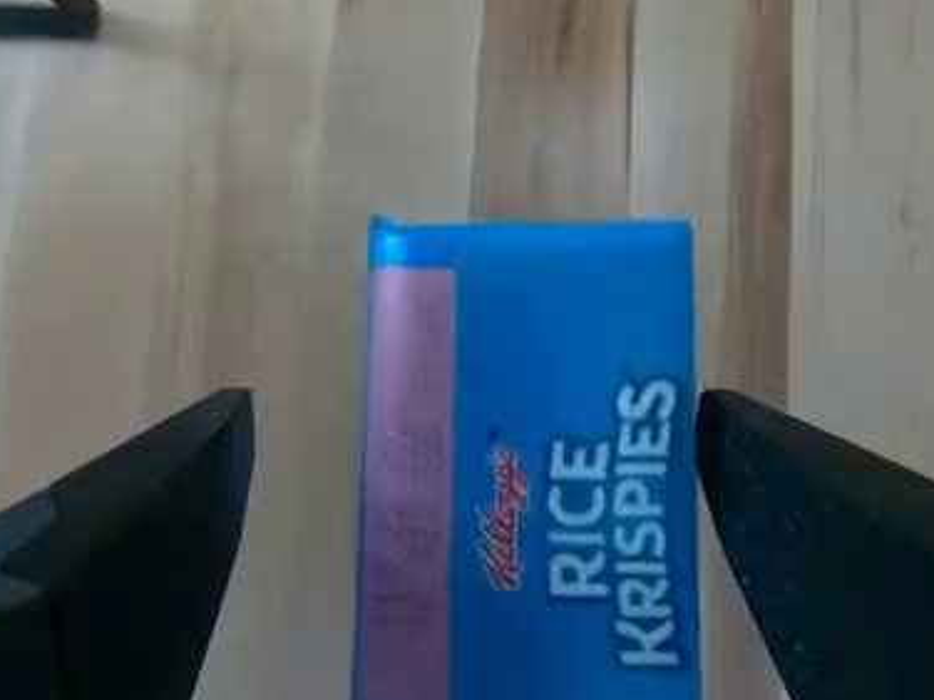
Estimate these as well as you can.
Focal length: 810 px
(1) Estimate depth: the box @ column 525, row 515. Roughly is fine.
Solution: The camera is separated from the box @ column 525, row 515 by 4 in.
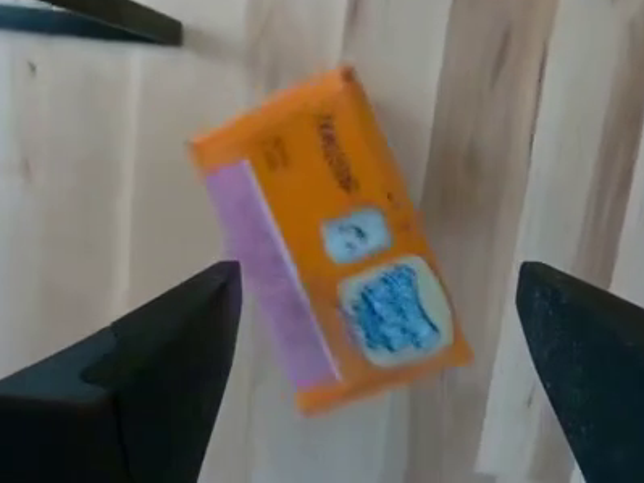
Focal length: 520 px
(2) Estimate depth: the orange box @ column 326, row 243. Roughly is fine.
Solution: The camera is separated from the orange box @ column 326, row 243 by 4 in.
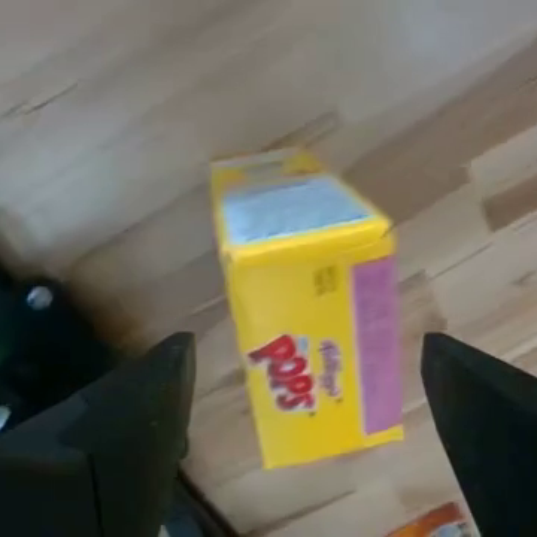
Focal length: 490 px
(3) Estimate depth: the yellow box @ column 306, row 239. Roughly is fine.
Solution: The camera is separated from the yellow box @ column 306, row 239 by 4 in.
